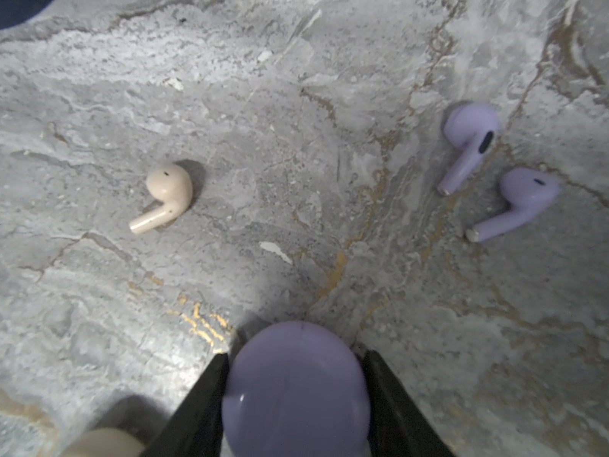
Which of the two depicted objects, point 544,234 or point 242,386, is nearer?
point 242,386

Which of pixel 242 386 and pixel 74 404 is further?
pixel 74 404

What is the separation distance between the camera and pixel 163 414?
0.101m

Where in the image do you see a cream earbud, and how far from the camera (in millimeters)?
(168, 193), 95 millimeters

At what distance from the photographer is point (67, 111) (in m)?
0.110

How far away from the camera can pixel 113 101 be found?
10.9cm

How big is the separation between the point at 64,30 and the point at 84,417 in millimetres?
158

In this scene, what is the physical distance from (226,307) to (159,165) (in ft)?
0.208

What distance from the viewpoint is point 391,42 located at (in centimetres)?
10.9

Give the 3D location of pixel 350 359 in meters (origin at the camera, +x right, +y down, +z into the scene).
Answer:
(0.015, 0.041, 0.086)

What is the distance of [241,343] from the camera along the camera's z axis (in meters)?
0.102

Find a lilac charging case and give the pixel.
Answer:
(295, 395)

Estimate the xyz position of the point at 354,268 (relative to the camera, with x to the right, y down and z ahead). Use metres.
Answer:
(0.020, 0.015, 0.103)

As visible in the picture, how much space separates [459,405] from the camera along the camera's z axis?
0.325 feet

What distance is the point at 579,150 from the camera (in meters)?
0.104

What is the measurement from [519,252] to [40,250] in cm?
19.8

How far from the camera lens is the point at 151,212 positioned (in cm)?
10.1
